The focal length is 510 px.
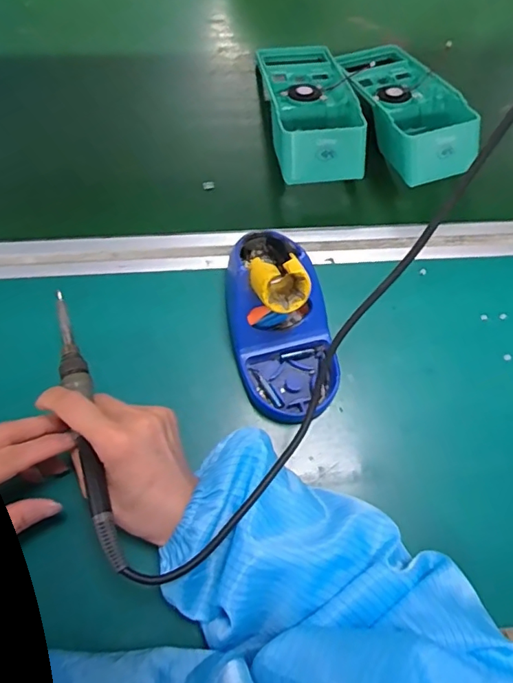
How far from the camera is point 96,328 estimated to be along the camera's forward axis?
439 mm

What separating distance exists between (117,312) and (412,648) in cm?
32.8

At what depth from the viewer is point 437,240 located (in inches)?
18.95

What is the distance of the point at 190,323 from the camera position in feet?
1.448

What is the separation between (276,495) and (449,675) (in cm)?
13.8

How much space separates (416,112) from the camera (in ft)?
1.715

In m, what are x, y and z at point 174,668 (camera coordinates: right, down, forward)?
(-0.049, 0.194, 0.301)

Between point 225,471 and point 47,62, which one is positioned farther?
point 47,62

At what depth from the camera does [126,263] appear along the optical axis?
0.457 metres

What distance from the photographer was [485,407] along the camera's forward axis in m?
0.419

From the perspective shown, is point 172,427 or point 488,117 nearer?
point 172,427

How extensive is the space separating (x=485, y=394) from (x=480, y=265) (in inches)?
4.94

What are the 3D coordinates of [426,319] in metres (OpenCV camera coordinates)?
(0.150, -0.019, 0.448)

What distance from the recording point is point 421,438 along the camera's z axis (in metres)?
0.408

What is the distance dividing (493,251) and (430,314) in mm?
97

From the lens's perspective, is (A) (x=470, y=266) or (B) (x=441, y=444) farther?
(A) (x=470, y=266)

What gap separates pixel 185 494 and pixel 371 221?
1.012 feet

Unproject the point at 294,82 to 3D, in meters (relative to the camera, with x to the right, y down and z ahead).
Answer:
(0.040, -0.270, 0.529)

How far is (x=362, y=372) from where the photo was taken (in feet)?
1.407

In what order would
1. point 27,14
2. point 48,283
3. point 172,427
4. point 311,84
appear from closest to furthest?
1. point 172,427
2. point 48,283
3. point 311,84
4. point 27,14

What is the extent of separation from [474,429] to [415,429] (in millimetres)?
48

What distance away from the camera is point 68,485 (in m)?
0.385

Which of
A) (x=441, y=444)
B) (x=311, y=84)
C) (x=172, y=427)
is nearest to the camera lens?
(x=172, y=427)
